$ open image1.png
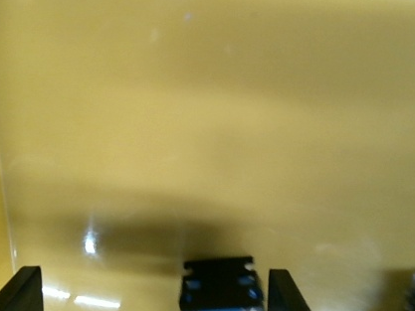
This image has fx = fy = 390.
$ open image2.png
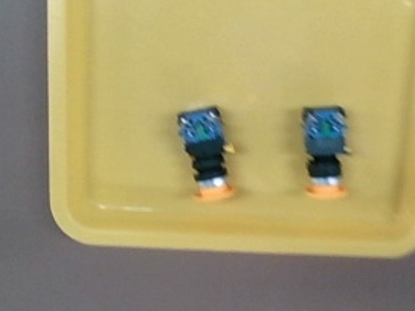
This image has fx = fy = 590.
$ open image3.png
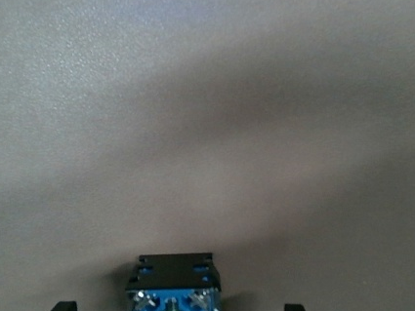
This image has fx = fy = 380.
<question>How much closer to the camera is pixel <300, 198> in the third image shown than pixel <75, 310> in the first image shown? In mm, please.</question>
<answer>38 mm</answer>
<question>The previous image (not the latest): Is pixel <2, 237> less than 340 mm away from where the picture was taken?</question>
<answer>no</answer>
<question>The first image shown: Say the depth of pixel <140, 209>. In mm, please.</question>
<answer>166 mm</answer>
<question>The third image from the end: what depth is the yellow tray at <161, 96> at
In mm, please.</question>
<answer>143 mm</answer>
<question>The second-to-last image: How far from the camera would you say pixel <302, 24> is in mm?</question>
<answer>498 mm</answer>
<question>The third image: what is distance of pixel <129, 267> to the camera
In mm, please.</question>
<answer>163 mm</answer>
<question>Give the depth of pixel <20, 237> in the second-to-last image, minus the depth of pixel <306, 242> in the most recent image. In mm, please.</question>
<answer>397 mm</answer>
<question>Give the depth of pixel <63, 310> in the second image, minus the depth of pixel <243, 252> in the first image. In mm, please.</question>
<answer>392 mm</answer>
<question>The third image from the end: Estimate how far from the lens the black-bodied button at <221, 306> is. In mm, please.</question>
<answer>156 mm</answer>
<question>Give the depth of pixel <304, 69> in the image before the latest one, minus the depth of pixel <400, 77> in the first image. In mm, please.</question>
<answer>365 mm</answer>
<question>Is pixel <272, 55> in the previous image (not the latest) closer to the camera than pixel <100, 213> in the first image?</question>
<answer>no</answer>
